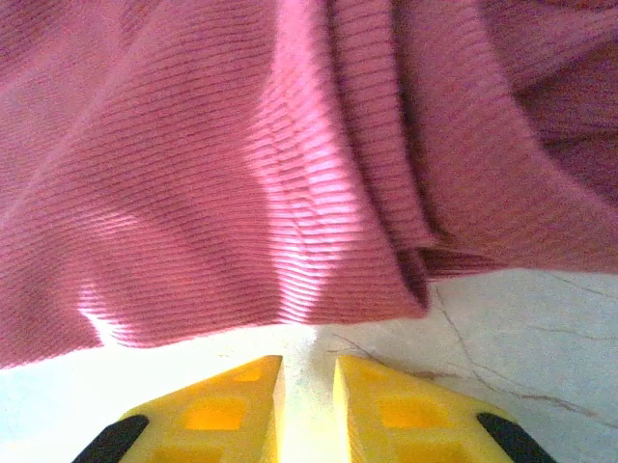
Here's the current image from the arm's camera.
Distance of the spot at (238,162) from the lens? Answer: 0.076 meters
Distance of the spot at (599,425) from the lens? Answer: 0.066 meters
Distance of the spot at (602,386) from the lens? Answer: 0.065 meters
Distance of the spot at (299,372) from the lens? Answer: 0.100 meters
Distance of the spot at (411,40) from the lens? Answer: 0.061 meters
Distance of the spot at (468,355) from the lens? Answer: 0.077 meters
